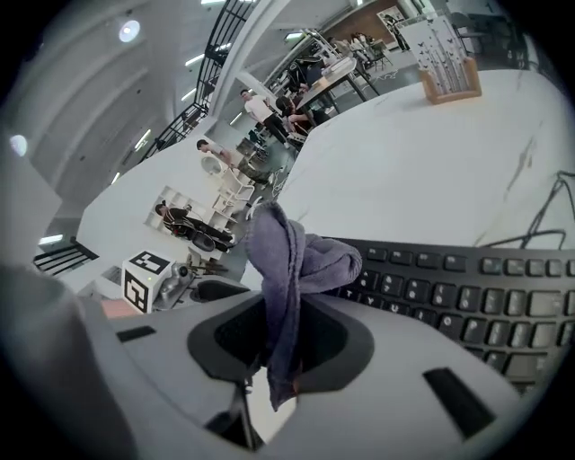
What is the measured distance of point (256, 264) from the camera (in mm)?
89

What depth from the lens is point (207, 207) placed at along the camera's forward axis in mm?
3134

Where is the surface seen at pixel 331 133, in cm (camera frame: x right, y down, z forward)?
(11.7, -23.8, 30.0)

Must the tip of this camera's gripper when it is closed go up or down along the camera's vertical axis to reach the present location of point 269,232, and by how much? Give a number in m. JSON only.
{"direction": "up", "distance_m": 0.049}

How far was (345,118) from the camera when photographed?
11.14 inches

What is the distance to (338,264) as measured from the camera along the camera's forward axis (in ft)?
0.308

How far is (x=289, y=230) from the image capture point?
90 millimetres

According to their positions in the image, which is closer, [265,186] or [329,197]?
[329,197]

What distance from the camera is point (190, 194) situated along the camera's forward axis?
2865 millimetres

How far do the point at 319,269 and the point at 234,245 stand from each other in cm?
285.8

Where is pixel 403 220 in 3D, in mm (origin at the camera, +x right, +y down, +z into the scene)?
(119, -5, 111)

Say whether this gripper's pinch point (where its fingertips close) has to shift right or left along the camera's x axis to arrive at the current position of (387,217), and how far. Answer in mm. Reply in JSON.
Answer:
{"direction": "right", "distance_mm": 117}

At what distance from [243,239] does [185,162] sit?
2.610 metres

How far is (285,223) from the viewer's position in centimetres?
9.1

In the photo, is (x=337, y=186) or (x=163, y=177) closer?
(x=337, y=186)

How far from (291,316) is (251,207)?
250.2 centimetres

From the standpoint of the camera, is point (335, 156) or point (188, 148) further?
point (188, 148)

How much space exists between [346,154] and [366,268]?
8.32 inches

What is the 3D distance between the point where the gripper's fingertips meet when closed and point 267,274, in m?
0.027

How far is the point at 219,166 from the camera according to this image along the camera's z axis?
3393 millimetres

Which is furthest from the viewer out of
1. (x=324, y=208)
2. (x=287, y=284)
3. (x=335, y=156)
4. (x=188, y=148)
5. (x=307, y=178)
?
(x=188, y=148)

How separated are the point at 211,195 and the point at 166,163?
1.445 m

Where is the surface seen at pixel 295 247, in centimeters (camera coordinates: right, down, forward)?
(0.6, 1.5, 9.0)

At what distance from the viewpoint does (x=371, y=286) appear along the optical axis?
0.095m

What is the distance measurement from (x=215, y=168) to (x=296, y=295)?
4.104m

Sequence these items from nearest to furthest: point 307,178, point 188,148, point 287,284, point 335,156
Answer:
point 287,284, point 335,156, point 307,178, point 188,148

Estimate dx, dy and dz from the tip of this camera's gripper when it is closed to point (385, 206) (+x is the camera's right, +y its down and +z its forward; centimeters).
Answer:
(12.0, -7.5, 2.6)
